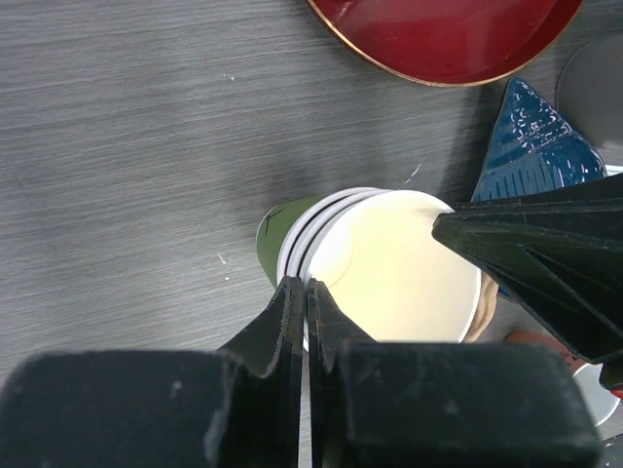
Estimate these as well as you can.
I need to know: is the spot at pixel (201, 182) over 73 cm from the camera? no
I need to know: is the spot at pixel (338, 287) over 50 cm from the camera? no
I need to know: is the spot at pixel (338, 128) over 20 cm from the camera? yes
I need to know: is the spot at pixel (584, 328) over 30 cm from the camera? no
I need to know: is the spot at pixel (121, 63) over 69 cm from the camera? no
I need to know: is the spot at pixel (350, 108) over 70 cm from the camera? no
